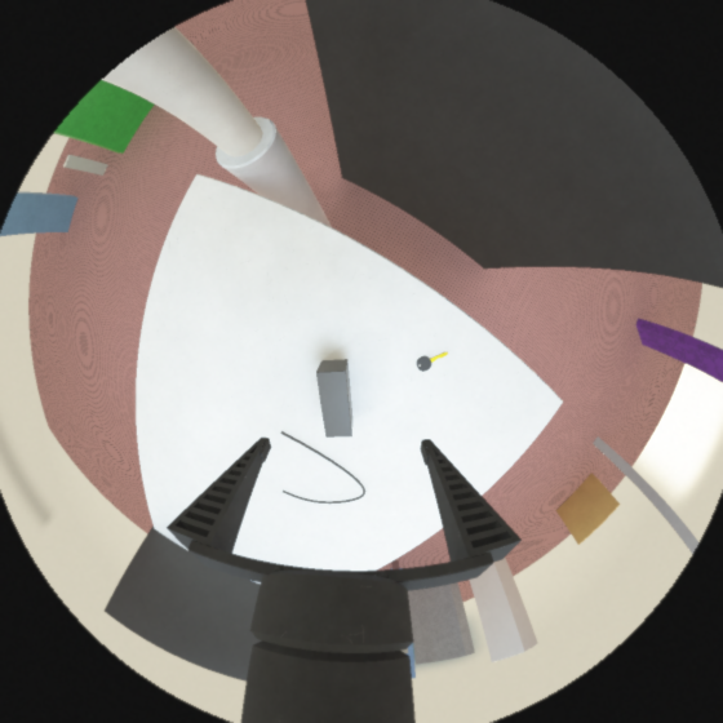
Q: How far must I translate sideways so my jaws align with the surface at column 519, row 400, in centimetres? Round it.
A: Right: 27 centimetres
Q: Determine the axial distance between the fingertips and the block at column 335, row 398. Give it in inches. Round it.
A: 5 inches
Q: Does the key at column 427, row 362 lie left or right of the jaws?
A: Right
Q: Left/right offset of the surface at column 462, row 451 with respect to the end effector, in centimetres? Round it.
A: Right: 18 centimetres
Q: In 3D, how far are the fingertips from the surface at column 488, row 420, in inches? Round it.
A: 11 inches
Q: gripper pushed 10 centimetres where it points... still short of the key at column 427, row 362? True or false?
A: True
